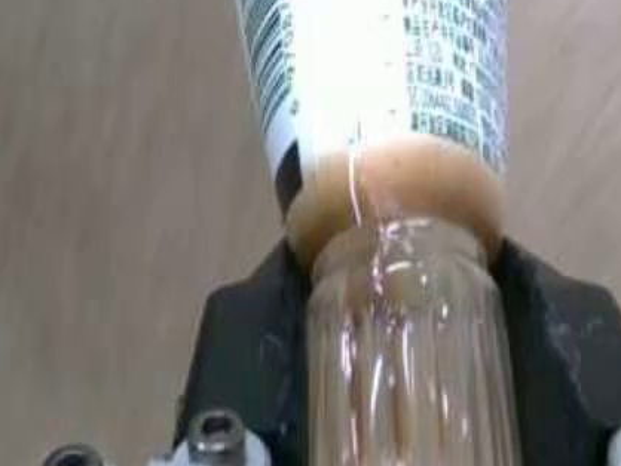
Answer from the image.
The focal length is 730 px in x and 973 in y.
Q: what is distance of the surface at (76, 364) to the camera
A: 30.4 centimeters
Q: What depth would a depth sensor at the camera report for the bottle at (378, 36)?
A: 11.7 centimeters
Q: Is the surface at (15, 233) less than 19 centimeters away from where the picture was taken? Yes or no?
A: No
